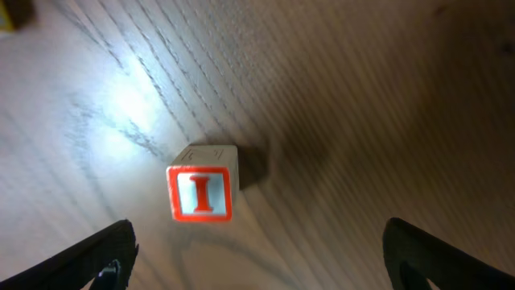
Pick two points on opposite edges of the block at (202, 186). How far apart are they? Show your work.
True span ≈ 3.9 cm
Endpoints: (201, 146), (204, 222)
Span in the image = √((204 - 201)² + (222 - 146)²) = 76 px
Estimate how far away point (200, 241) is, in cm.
16.8
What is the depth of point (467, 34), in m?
0.122
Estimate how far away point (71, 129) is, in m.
0.148
